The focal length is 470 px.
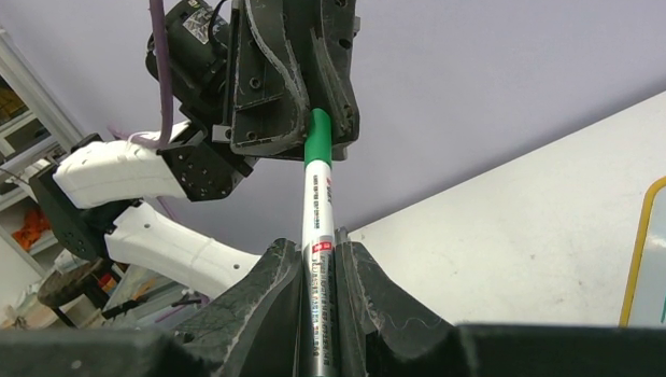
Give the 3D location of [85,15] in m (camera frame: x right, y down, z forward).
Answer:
(-0.347, -0.242, 0.646)

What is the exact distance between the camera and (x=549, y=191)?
0.664 metres

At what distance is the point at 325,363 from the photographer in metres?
0.106

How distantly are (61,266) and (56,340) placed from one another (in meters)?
1.571

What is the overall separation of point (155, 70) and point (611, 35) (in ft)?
2.171

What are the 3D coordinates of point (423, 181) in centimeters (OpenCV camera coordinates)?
(15.3, -1.2, 79.9)

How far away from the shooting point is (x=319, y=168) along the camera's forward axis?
17.5 cm

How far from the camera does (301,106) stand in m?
0.200

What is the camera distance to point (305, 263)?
133mm

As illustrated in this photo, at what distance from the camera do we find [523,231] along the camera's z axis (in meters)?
0.622

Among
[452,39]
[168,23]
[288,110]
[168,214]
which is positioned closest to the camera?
[288,110]

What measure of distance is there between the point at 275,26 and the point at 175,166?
20.7cm

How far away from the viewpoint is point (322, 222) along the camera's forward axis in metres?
0.148

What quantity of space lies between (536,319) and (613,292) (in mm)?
82

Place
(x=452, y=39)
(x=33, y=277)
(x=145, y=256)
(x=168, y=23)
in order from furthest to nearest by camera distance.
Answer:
(x=33, y=277) > (x=452, y=39) > (x=145, y=256) > (x=168, y=23)

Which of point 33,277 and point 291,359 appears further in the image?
point 33,277

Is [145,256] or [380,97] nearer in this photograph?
[145,256]

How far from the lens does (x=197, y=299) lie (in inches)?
33.41

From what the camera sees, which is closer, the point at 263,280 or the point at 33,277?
the point at 263,280

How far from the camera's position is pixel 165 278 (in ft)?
3.380

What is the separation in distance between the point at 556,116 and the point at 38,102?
80.0 centimetres

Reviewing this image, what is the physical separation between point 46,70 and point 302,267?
714mm

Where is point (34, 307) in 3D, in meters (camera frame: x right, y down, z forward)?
(-1.433, 0.571, 2.202)
